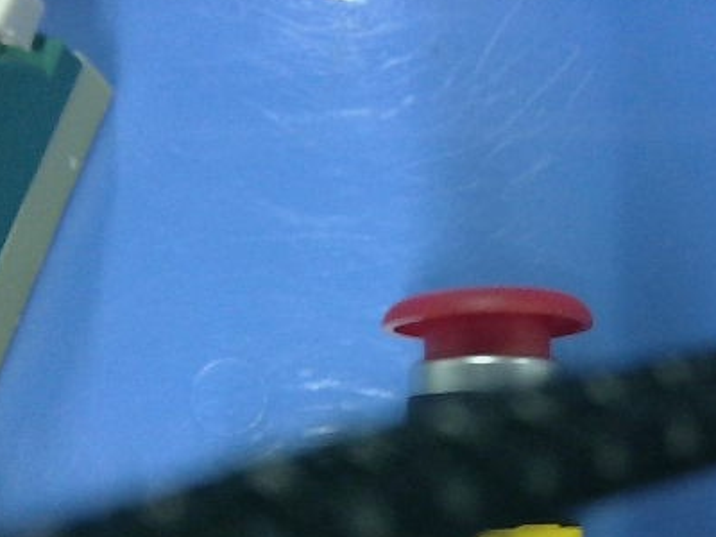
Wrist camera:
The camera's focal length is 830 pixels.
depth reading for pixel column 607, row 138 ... 17.9 cm
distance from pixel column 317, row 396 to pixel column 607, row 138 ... 8.3 cm
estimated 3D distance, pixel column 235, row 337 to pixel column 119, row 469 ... 3.6 cm
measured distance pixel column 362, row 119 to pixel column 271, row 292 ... 4.3 cm
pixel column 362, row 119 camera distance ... 18.7 cm
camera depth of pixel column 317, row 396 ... 17.3 cm
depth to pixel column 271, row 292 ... 18.0 cm
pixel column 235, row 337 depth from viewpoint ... 17.8 cm
